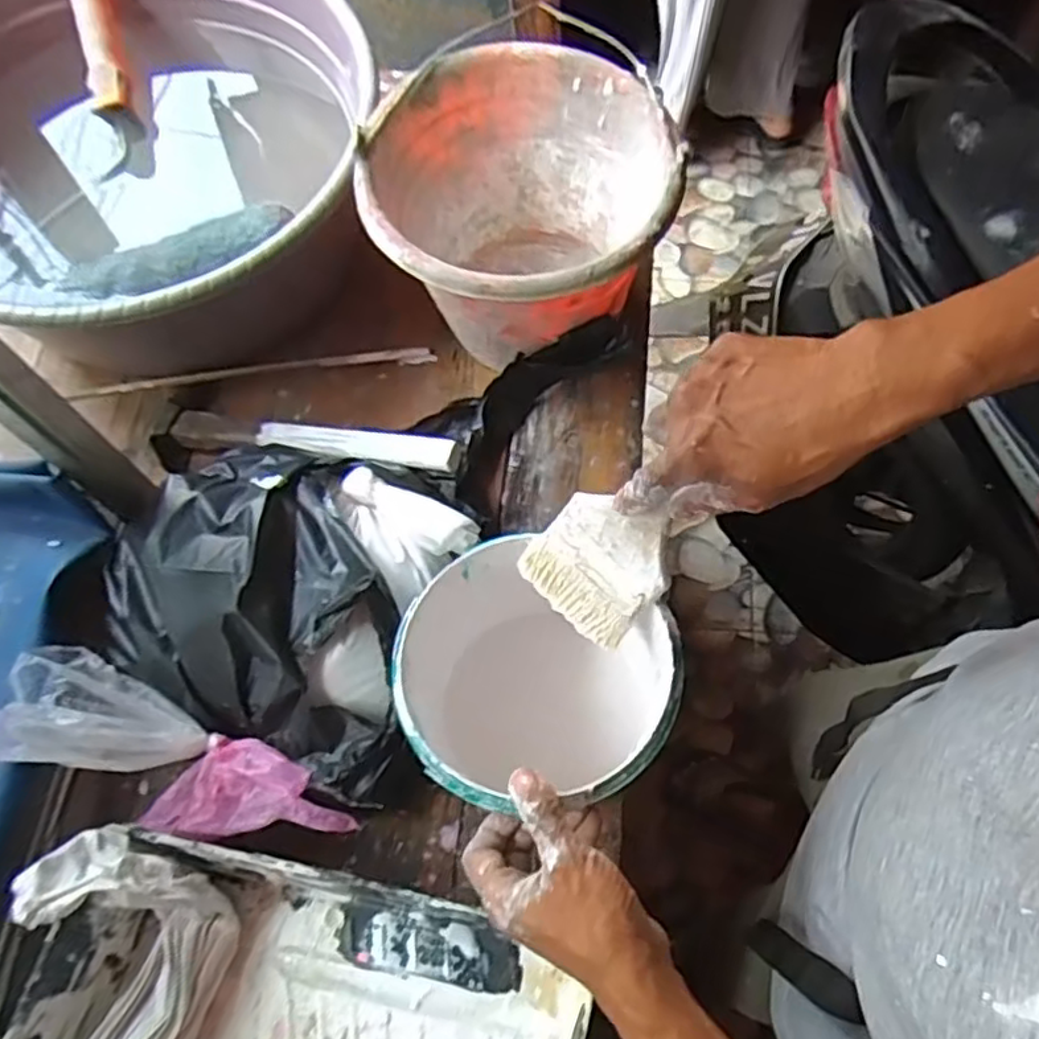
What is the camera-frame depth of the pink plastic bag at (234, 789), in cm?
52.3
